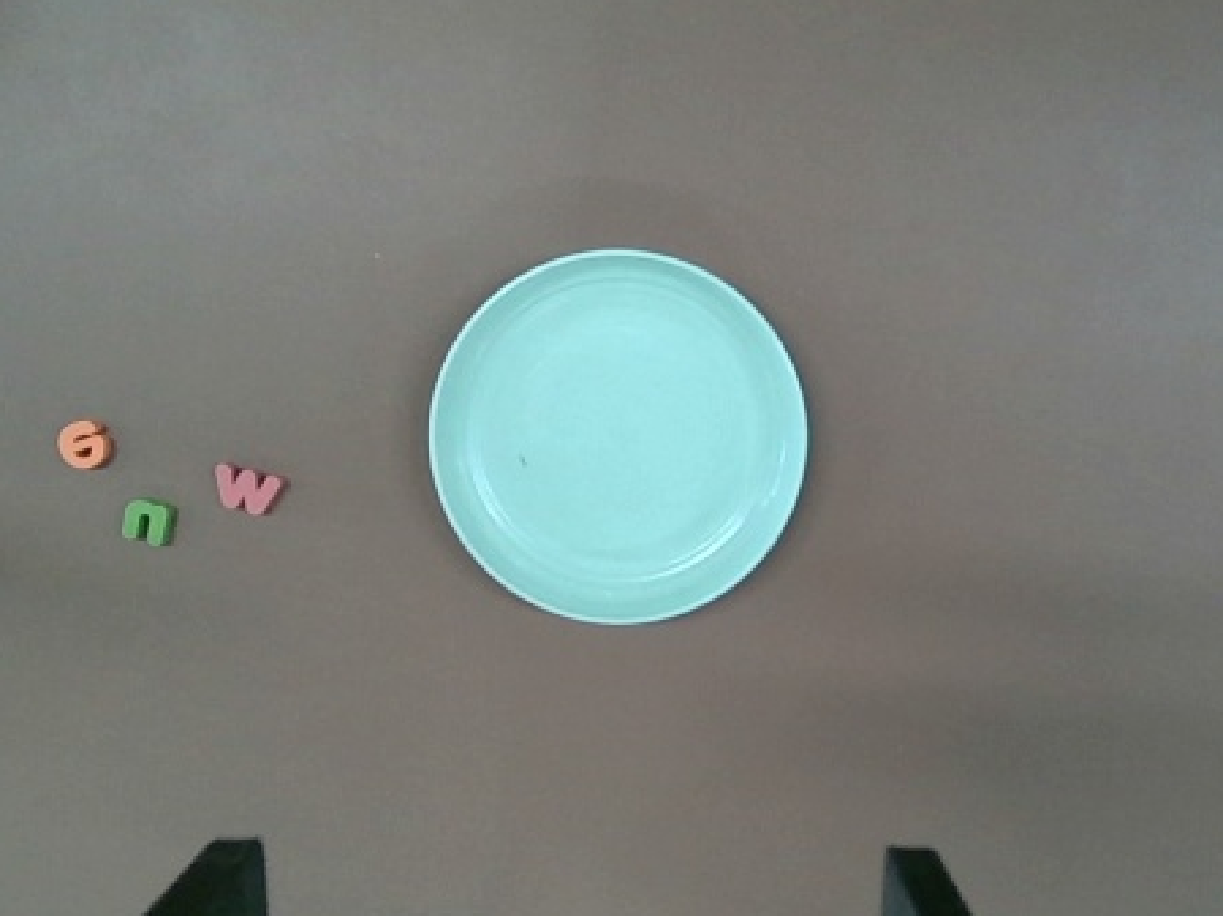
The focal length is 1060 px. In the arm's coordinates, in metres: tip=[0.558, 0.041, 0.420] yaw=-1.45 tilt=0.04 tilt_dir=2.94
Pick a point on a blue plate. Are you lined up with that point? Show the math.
Blue plate: at (621, 430)
Spot straight below the gripper: (636, 476)
Gap right in the image ~ -0.008 m
Gap up in the image ~ 0.025 m
Image right, in the arm's axes = (cos(yaw), sin(yaw)) = (cos(-1.45), sin(-1.45)) = (0.121, -0.993)
Image up, in the arm's axes = (-sin(yaw), cos(yaw)) = (0.993, 0.121)
Move = gap right * image right + gap up * image up = -0.008 * (0.121, -0.993) + 0.025 * (0.993, 0.121) = (0.024, 0.011) m
Target = tip + move = (0.558, 0.041) + (0.024, 0.011) = (0.582, 0.052) m
Length of the move = sqrt(0.024**2 + 0.011**2) = 0.026 m
Lined up (within 0.02 m)? 0.026 >= 0.02, so no
